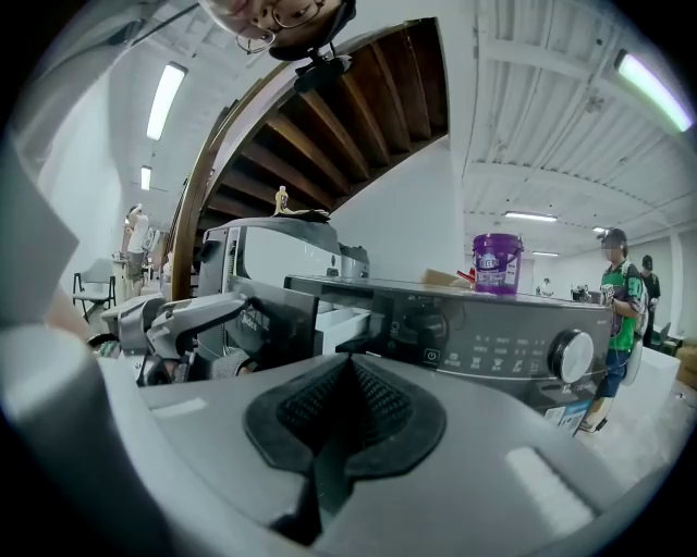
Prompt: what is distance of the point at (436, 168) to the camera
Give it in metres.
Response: approximately 1.44 meters

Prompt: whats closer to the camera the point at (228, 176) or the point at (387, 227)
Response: the point at (228, 176)

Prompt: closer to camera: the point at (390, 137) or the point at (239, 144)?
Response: the point at (239, 144)

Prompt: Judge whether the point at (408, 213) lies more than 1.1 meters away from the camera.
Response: yes

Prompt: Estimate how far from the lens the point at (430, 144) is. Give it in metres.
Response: approximately 1.42 meters

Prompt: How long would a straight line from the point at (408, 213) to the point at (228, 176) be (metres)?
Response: approximately 1.61 meters

